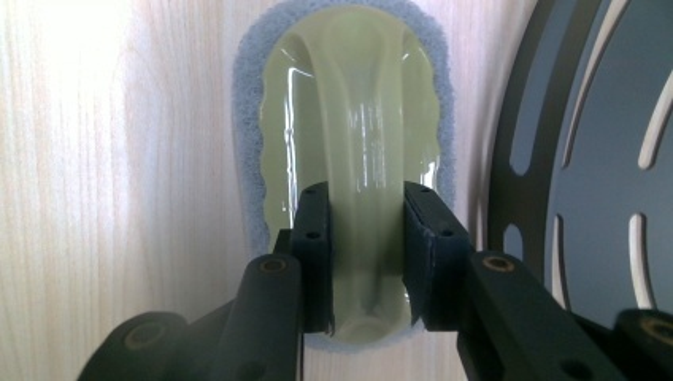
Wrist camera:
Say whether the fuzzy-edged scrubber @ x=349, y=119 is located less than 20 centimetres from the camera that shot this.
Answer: Yes.
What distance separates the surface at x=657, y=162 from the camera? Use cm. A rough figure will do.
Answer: Around 16 centimetres.
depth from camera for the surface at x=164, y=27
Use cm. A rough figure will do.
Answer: Around 13 centimetres.
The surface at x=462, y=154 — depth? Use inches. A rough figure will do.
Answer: Around 6 inches.
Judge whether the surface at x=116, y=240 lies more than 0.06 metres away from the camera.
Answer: Yes.
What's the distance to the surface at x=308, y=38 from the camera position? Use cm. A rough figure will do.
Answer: Around 9 centimetres.
